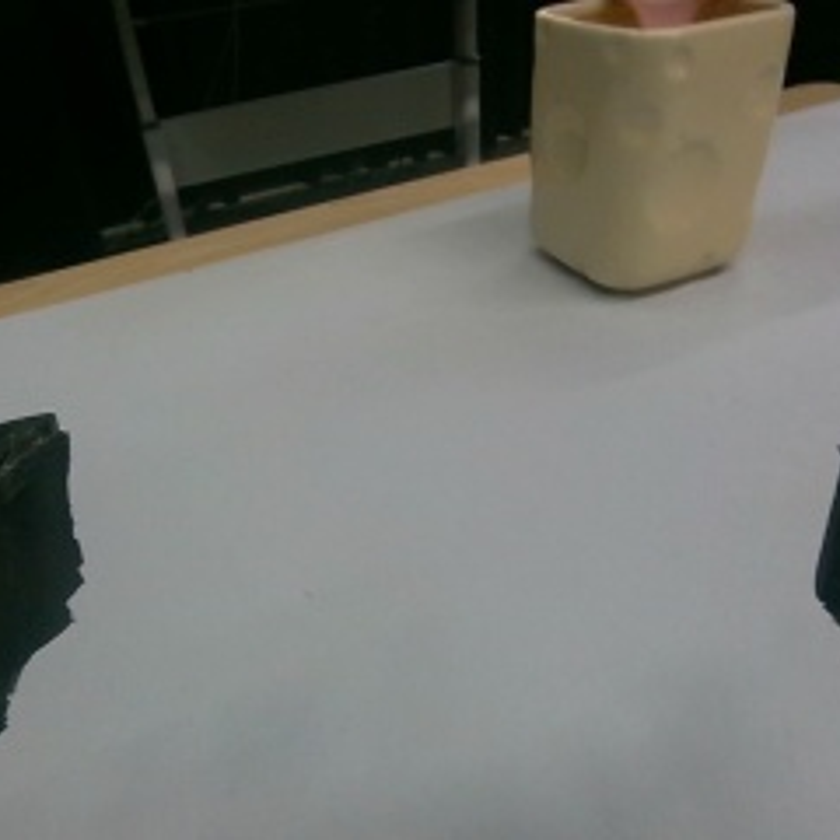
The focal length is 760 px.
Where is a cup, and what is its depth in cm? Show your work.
Position in the image: (659, 138)
Edges: (530, 147), (768, 147)
Size in the image = 768 - 530 = 238 px
Actual size: about 10.0 cm
Distance = focal length * actual size / size in the image = 760 * 10.0 / 238 = 31.9 cm
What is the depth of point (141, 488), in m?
0.267
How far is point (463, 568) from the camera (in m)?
0.224
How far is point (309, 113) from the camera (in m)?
1.736
